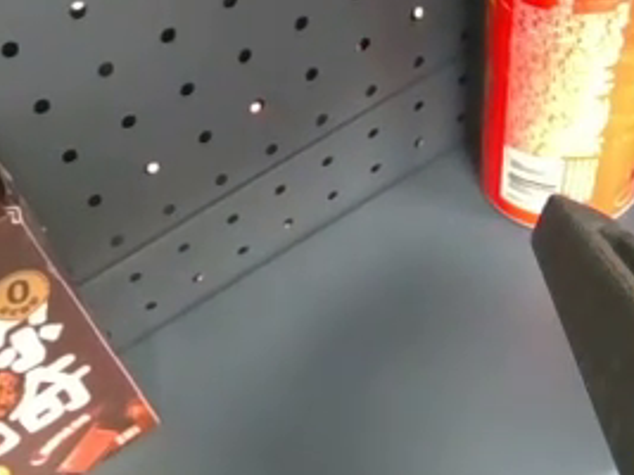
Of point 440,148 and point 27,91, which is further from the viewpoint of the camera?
point 440,148

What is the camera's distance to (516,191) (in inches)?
14.52

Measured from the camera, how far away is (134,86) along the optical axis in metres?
0.281

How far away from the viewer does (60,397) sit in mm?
290

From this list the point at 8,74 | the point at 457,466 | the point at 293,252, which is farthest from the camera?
the point at 293,252

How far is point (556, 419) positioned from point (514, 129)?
117 mm

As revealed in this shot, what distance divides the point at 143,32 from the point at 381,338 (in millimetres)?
169

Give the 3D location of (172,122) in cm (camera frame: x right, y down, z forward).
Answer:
(-5.6, -4.5, 30.1)

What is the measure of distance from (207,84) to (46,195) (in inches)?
2.96

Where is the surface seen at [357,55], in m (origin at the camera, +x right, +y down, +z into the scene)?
(0.015, -0.075, 0.335)

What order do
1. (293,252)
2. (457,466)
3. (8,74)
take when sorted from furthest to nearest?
(293,252) > (457,466) > (8,74)

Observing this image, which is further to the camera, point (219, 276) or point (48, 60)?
point (219, 276)

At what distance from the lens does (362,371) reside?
0.346m

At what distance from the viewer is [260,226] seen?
36.9cm

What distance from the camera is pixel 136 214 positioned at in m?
0.322

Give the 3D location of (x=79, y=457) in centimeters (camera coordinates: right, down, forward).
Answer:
(-10.1, 9.4, 32.3)

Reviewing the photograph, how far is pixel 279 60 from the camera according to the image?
313 mm

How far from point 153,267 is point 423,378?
126 millimetres

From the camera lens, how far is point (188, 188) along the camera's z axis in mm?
329

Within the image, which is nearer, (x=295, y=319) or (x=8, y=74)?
(x=8, y=74)

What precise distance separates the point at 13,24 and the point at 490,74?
0.636ft

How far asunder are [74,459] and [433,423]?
0.150m

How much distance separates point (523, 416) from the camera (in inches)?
12.84
